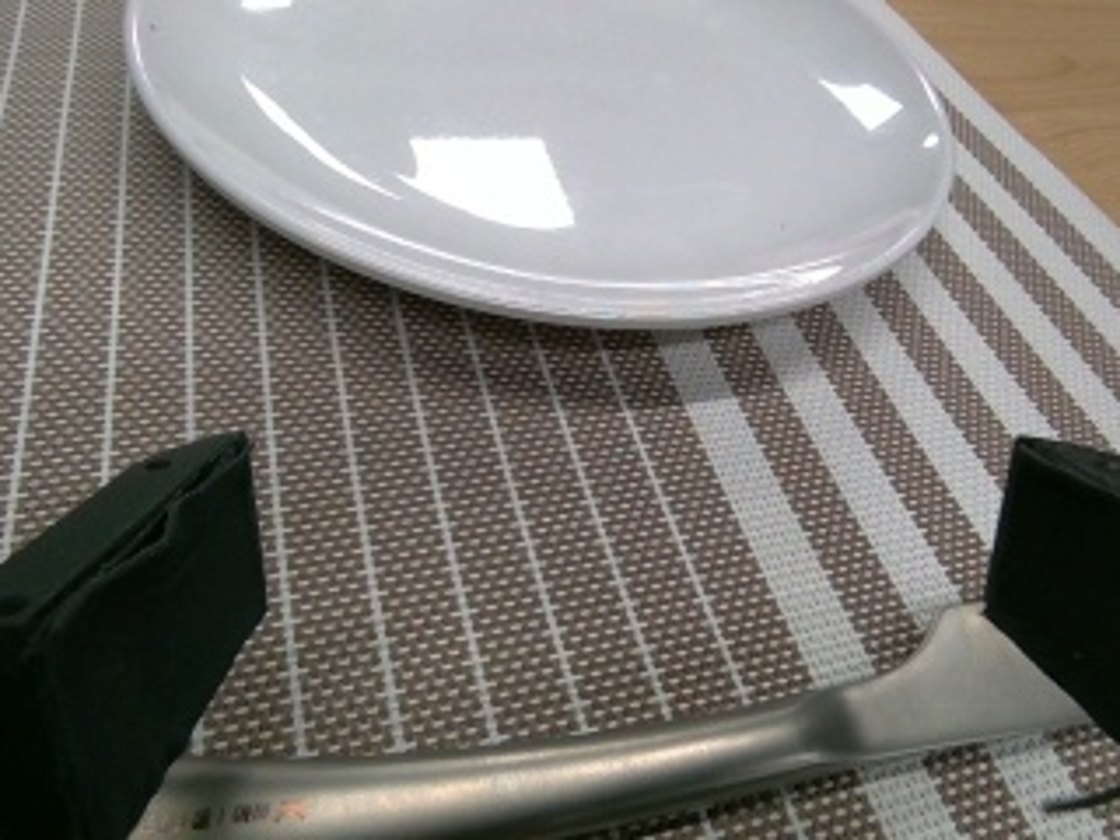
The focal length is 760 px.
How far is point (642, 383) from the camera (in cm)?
15.0
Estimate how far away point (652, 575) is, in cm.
12.5
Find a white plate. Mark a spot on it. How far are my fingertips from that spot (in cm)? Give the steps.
Where the fingertips would meet: pixel (619, 469), depth ~ 11.4 cm
White plate: pixel (575, 162), depth ~ 18.5 cm
Ahead = object depth - fingertip depth = 18.5 - 11.4 = 7.1 cm
Right of the fingertips ~ -0.4 cm
Down from the fingertips ~ -7.0 cm
Total distance = sqrt(ahead**2 + right**2 + down**2) = sqrt(7.1**2 + (-0.4)**2 + (-7.0)**2) = 10.0 cm
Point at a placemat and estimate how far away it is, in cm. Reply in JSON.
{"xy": [610, 530], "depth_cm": 12.9}
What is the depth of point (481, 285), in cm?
13.3
